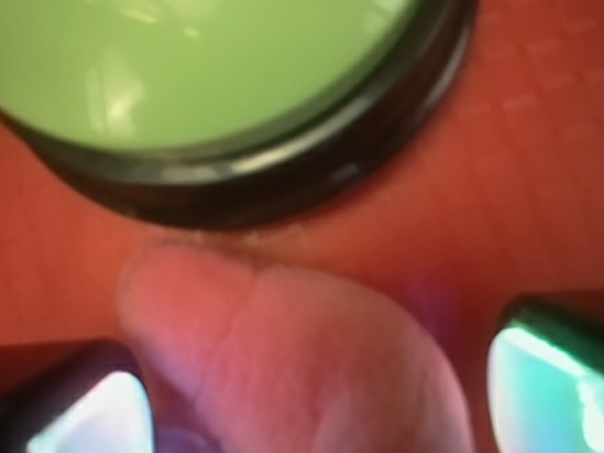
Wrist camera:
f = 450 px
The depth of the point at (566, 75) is seventy-seven millimetres.
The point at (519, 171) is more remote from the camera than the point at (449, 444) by twenty-nine millimetres.
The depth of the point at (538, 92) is seventy-eight millimetres.
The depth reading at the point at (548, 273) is seventy-seven millimetres.
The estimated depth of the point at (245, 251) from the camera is eighty-four millimetres.
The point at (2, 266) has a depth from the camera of eighty-nine millimetres.
